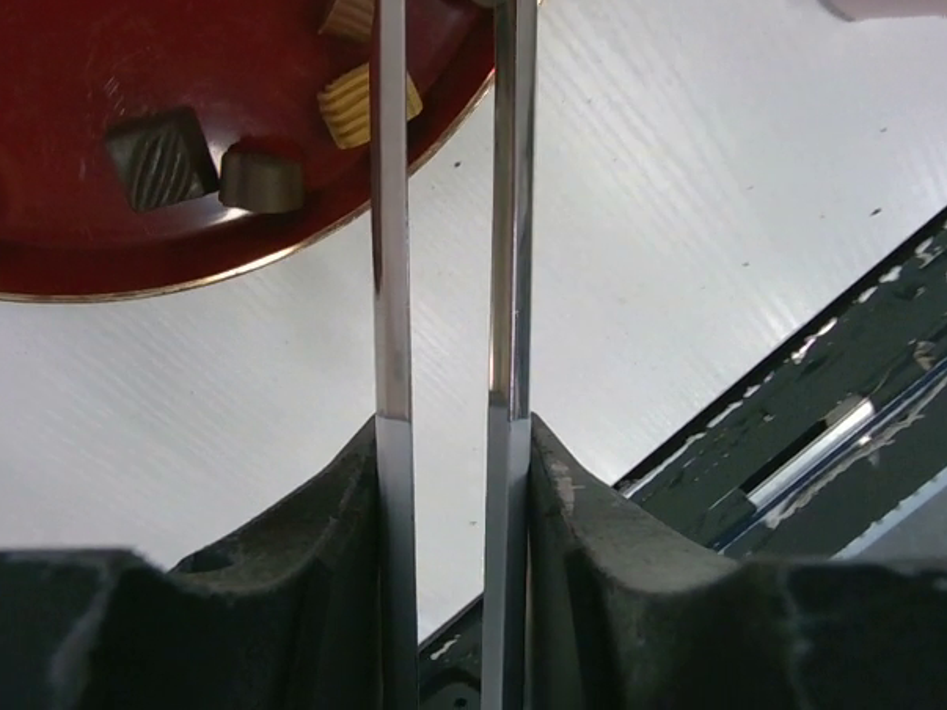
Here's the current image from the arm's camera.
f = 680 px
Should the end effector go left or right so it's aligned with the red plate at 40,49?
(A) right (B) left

B

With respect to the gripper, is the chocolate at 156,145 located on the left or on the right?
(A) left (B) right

A

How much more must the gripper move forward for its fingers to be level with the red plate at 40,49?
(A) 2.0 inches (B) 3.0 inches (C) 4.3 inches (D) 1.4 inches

C

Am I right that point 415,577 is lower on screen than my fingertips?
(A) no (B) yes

B

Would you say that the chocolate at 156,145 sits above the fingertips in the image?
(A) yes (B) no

A

